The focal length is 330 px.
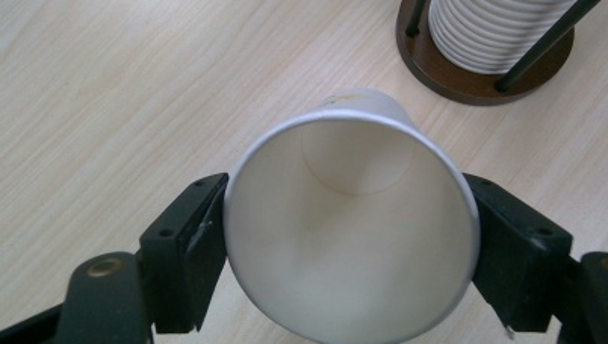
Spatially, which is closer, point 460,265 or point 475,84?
point 460,265

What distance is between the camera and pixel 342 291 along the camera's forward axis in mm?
96

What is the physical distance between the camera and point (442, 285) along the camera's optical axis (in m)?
0.08

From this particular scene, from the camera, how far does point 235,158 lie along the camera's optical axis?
0.679 ft

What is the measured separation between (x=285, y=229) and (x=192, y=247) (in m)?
0.04

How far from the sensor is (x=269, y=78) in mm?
219

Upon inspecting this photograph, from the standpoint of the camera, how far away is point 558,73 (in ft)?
0.68

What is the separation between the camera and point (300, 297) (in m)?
0.09

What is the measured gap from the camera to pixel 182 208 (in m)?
0.08

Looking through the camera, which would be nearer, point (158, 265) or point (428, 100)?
point (158, 265)

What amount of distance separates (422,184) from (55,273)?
0.21 meters

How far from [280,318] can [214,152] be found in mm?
142

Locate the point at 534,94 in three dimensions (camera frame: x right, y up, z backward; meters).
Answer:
(0.146, 0.049, -0.205)

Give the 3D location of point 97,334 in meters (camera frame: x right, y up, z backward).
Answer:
(-0.031, -0.024, -0.049)

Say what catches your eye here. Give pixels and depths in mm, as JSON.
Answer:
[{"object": "paper cup", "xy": [350, 234], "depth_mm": 123}]

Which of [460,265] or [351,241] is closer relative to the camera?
[460,265]

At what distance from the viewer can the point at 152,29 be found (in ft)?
0.77

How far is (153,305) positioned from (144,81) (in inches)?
7.67
